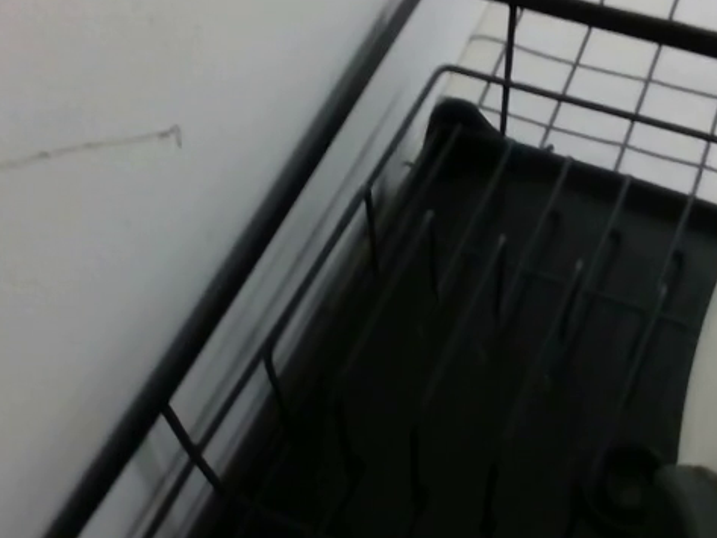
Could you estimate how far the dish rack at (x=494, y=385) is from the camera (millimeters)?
406
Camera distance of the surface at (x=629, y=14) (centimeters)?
37.0
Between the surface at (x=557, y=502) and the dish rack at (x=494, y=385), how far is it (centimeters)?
5.8
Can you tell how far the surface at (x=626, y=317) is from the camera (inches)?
16.6
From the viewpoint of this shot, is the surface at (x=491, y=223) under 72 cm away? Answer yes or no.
Yes.
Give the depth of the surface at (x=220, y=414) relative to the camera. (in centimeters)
35.8
